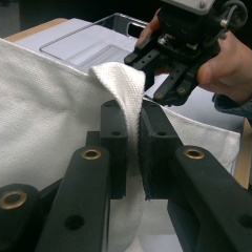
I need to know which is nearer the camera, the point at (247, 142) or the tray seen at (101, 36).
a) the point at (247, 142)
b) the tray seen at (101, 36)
a

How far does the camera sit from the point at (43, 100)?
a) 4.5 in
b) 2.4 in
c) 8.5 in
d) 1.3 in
a

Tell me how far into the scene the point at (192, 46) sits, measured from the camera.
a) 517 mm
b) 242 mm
b

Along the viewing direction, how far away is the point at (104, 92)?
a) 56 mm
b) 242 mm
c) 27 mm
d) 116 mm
d

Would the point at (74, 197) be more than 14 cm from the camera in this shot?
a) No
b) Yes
a

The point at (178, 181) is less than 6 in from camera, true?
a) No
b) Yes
b

